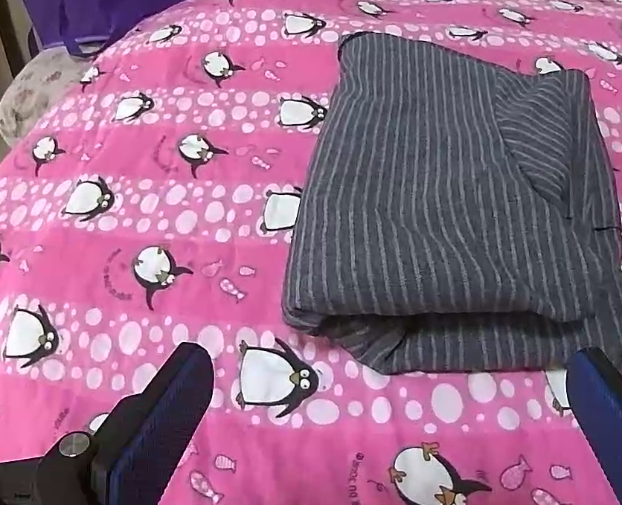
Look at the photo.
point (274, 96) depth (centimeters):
46.8
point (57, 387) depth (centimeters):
27.5
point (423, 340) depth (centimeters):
26.2
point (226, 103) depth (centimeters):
46.4
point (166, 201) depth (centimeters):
38.6
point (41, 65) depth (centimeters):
73.2
